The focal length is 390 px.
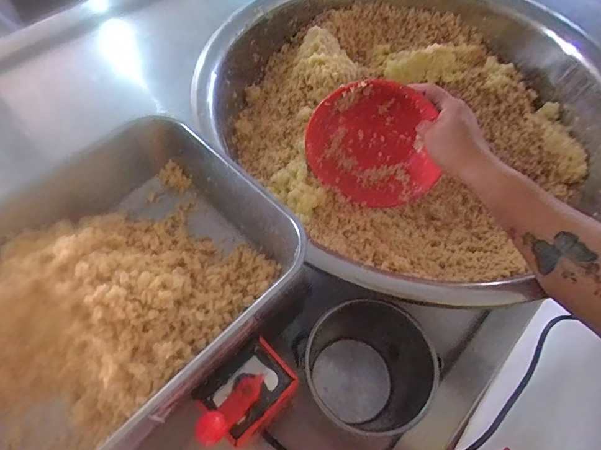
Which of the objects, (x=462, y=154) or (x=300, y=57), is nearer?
(x=462, y=154)

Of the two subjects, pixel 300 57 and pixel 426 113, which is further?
pixel 300 57

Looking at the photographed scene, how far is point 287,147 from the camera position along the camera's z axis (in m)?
0.562

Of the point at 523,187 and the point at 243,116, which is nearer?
the point at 523,187

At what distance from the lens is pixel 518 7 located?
65.6 centimetres

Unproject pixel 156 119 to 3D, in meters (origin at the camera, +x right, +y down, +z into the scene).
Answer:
(-0.123, -0.090, 0.331)

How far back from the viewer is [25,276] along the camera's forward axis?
0.280 metres

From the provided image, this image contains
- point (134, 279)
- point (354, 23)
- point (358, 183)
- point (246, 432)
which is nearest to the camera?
point (134, 279)

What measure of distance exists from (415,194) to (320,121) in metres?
0.155

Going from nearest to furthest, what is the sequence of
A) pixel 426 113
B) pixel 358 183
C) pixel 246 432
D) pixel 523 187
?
pixel 246 432 → pixel 523 187 → pixel 426 113 → pixel 358 183

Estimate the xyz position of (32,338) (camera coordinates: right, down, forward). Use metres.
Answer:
(-0.195, 0.082, 0.282)

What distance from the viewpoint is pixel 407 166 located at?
1.700ft

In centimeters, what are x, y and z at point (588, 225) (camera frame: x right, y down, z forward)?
(26.7, 0.1, 35.9)

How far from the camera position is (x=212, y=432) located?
29.1cm

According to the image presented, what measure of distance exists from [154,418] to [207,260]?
135 mm

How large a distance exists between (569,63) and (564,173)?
0.204 m

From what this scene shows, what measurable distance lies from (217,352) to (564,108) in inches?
25.01

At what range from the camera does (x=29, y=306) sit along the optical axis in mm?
280

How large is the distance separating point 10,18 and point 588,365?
2702 mm

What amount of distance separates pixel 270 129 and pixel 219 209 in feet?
0.865

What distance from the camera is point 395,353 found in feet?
1.673

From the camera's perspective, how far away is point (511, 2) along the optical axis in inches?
25.75

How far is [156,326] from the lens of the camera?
0.284 m
